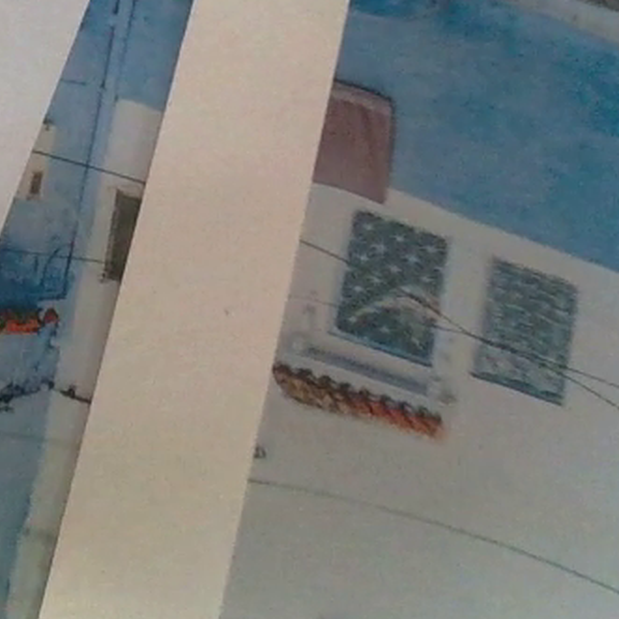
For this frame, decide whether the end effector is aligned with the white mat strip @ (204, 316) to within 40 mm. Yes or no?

Yes.

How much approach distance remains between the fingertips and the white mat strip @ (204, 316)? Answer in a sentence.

Counting only the direction the gripper points, the white mat strip @ (204, 316) is ahead of the jaw tips by 29 mm.

